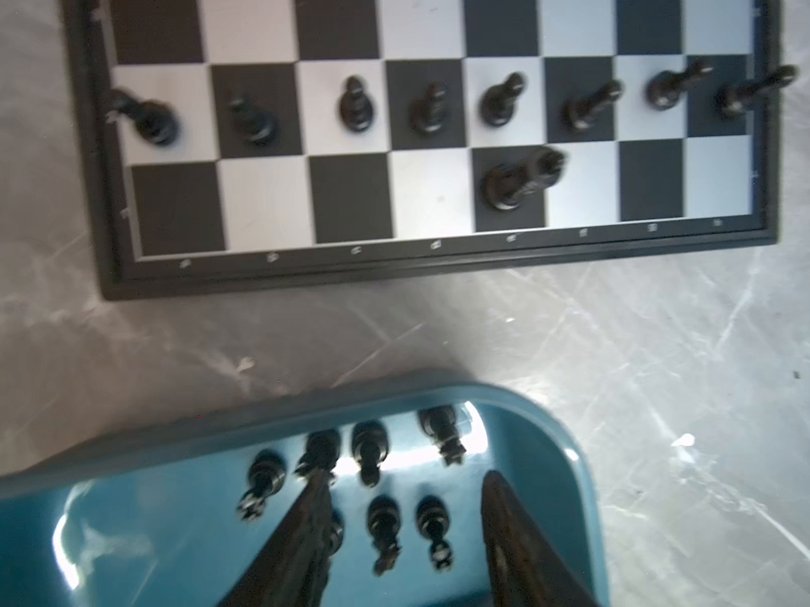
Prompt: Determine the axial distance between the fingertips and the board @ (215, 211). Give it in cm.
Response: Around 8.2 cm.

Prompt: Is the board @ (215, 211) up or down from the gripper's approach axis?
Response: Up.

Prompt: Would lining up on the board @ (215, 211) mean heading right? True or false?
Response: False.

